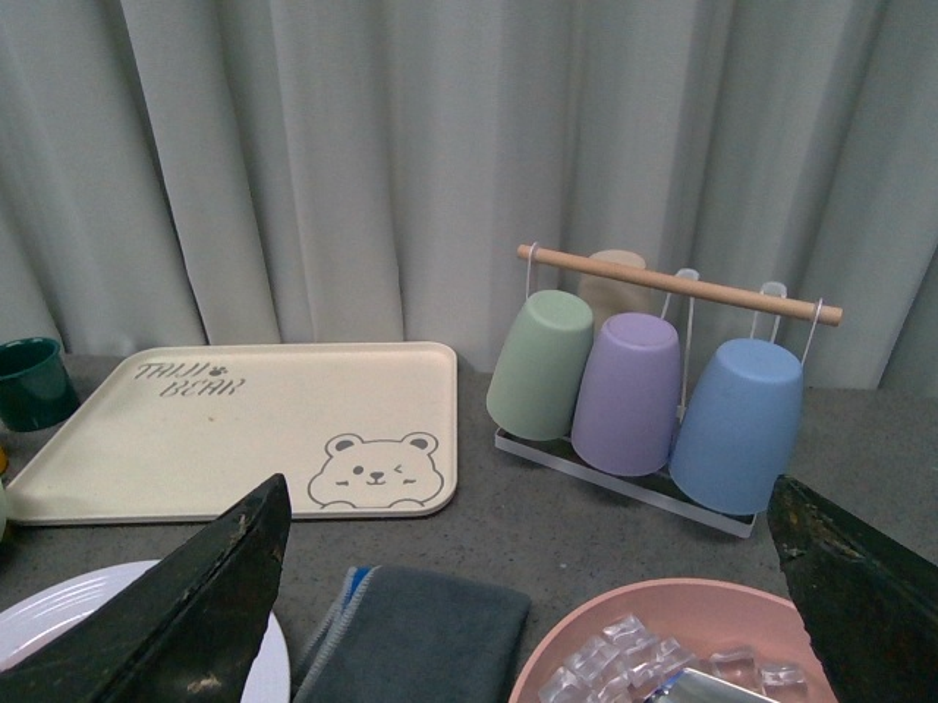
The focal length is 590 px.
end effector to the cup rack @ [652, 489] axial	28.4 cm
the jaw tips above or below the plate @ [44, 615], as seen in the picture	above
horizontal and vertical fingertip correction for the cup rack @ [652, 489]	14.1 cm to the right, then 26.2 cm down
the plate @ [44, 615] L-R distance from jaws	28.2 cm to the left
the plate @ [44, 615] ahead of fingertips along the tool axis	16.2 cm
